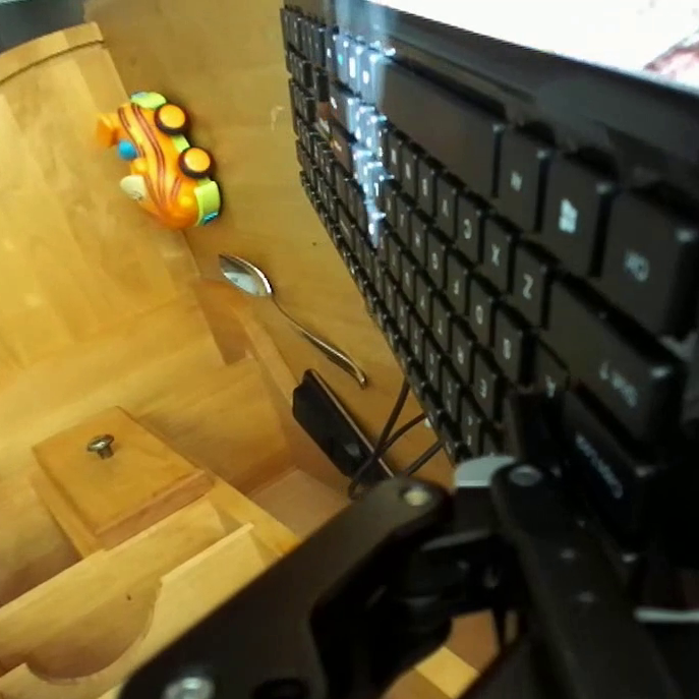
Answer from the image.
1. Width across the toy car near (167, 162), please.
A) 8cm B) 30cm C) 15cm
A
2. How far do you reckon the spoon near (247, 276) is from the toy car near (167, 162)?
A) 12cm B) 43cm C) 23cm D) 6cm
A
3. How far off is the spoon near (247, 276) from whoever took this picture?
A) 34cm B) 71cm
B
